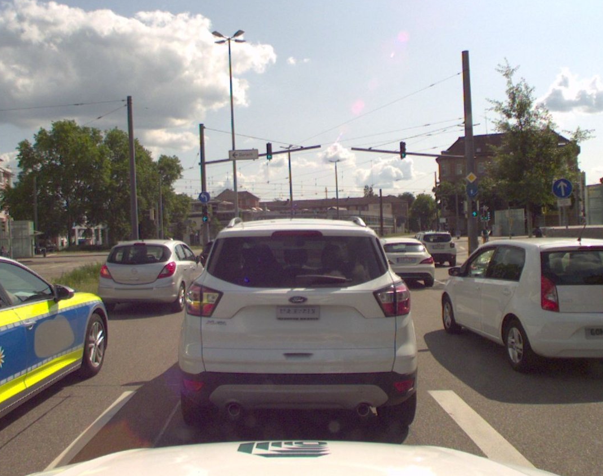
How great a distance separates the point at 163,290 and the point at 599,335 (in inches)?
294

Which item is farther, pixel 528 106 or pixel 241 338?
pixel 528 106

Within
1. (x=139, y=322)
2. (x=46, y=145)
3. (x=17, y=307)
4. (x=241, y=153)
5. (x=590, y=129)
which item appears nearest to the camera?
(x=17, y=307)

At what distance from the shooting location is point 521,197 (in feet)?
68.4

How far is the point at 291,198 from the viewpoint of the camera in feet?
251

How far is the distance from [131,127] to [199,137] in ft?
21.3

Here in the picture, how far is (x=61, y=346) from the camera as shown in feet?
16.4

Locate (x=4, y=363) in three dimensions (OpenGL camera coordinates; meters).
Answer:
(-2.22, -0.92, -3.95)

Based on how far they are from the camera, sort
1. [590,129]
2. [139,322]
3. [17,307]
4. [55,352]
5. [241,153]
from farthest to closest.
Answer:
[241,153], [590,129], [139,322], [55,352], [17,307]

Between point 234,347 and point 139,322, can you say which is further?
point 139,322

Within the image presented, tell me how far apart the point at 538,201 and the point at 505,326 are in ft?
52.4

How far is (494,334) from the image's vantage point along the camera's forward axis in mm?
6800

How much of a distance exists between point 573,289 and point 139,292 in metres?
7.65

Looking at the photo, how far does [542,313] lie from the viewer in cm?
581

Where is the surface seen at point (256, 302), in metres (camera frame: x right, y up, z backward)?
(-0.32, -0.44, -3.74)

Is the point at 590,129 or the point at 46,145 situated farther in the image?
the point at 46,145

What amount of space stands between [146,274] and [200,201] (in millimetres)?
17528

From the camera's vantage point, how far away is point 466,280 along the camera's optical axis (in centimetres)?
774

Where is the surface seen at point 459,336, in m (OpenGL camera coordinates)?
(2.28, -1.42, -8.14)

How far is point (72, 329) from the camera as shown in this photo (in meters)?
5.23

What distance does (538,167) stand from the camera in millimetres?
20212

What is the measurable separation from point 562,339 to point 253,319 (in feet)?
11.9

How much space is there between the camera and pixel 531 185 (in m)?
19.2
